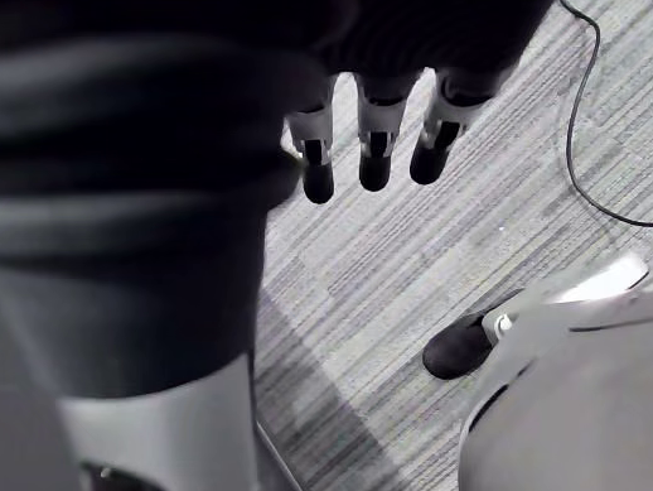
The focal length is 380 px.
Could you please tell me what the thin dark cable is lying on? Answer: The thin dark cable is lying on the striped grey floor.
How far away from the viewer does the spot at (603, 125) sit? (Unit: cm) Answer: 63.0cm
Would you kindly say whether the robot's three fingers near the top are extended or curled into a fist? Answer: Extended
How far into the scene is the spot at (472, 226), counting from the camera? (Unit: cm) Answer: 65.2cm
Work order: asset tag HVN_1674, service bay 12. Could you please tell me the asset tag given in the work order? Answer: The asset tag in the work order is HVN_1674.
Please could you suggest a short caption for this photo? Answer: Robot hand above a striped floor
